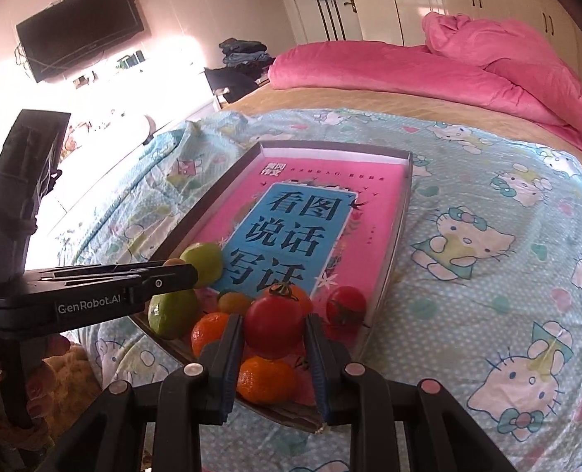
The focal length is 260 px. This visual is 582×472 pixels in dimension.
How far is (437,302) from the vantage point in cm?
17.9

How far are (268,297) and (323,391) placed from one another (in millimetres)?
56

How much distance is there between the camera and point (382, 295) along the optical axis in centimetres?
16.6

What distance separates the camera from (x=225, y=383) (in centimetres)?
7.0

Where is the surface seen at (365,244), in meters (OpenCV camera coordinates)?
(0.069, 0.007, 0.228)

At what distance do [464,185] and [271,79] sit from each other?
28.99 inches

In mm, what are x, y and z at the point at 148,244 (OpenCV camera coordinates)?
(-190, 9, 302)

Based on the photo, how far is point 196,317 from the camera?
0.207 meters

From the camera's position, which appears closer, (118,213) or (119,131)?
(118,213)

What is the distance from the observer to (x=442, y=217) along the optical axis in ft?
0.788

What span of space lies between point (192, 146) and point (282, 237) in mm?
344

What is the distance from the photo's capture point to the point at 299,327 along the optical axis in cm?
10.9

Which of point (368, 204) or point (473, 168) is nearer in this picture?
point (368, 204)

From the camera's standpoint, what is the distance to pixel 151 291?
0.413 ft

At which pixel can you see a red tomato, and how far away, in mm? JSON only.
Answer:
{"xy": [274, 324], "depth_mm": 105}

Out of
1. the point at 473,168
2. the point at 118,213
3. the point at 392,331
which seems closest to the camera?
the point at 392,331

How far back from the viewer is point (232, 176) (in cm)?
33.3

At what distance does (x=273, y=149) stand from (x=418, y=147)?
0.746 ft

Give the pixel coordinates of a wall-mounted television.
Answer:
(80,46)
